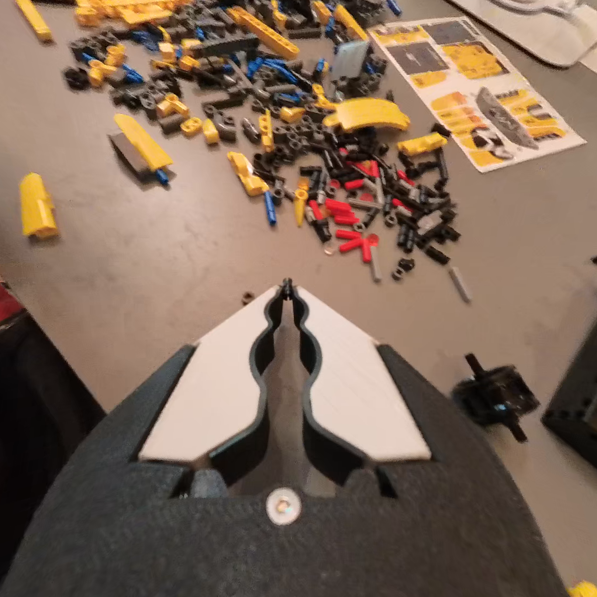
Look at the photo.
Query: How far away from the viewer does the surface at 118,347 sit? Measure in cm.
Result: Its depth is about 14.3 centimetres.
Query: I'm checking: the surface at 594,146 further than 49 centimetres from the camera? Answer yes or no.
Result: no
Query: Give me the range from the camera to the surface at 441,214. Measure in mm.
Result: I'd estimate 210 millimetres.
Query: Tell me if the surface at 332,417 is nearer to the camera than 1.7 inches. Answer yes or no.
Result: no
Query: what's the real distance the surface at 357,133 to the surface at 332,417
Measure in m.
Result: Roughly 0.220 metres.
